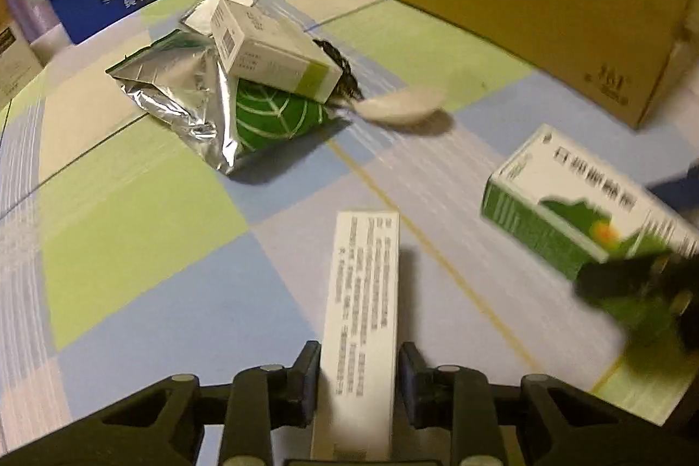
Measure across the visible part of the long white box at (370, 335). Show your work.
True span: about 2.5 cm
Edge pixels: (323, 333), (397, 337)
Span in the image = sqrt((397 - 323)^2 + (337 - 333)^2) = 74 px
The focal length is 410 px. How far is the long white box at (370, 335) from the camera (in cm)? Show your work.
Distance = focal length * true span / span in the image = 410 * 2.5 / 74 = 13.9 cm
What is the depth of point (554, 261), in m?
0.182
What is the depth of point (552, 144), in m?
0.187
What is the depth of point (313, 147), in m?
0.244
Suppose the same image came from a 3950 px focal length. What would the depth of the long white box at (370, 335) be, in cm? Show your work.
Distance = focal length * true span / span in the image = 3950 * 2.5 / 74 = 133.4 cm
